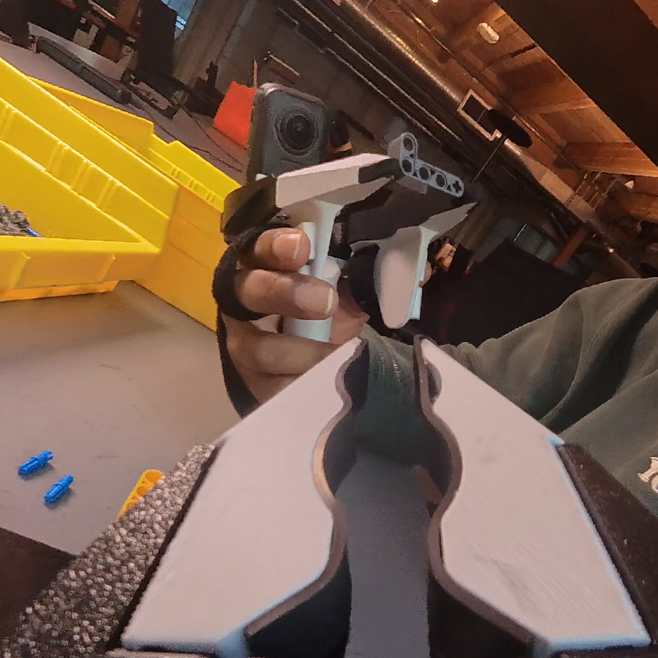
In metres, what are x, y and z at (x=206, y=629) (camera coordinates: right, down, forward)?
(-0.015, 0.038, 0.063)

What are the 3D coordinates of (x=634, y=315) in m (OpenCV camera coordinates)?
(0.235, -0.009, 0.366)

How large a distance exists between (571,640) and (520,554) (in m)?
0.014

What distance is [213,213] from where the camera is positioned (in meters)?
0.466

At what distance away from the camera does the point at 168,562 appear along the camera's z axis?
0.073 m

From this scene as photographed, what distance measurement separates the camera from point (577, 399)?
14.68 inches

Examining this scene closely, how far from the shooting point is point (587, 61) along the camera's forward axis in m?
3.748

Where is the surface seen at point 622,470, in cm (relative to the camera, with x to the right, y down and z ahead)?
(17.3, 8.3, 27.1)

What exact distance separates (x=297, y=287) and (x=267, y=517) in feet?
0.464

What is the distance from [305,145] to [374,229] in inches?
3.87

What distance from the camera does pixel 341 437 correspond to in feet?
0.326

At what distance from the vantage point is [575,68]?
12.392 ft

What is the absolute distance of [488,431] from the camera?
0.095 meters

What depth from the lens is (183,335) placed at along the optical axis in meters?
0.462

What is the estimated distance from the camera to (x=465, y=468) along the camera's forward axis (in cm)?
8.6
